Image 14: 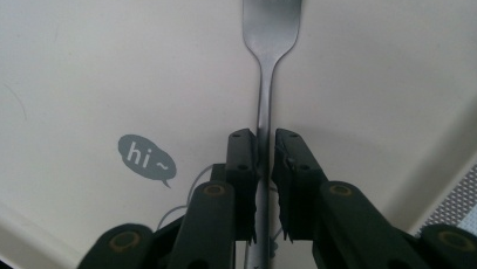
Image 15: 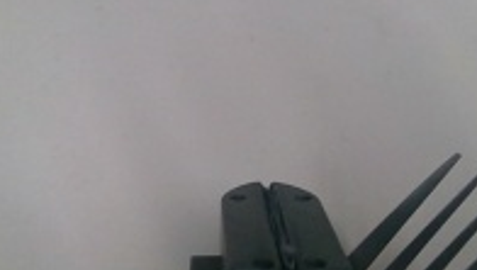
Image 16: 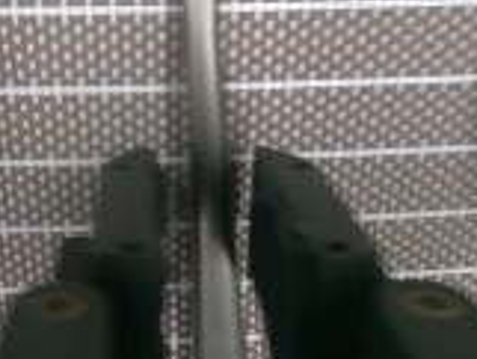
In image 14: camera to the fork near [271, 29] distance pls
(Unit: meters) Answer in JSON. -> {"answer_m": 0.092}
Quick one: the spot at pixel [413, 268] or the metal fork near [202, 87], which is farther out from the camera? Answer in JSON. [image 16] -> {"answer": "spot at pixel [413, 268]"}
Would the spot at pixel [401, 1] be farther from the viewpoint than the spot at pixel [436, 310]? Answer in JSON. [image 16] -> {"answer": true}
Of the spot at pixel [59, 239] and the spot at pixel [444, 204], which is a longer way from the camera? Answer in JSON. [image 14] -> {"answer": "spot at pixel [59, 239]"}
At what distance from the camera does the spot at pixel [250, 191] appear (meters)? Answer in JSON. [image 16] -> {"answer_m": 0.100}
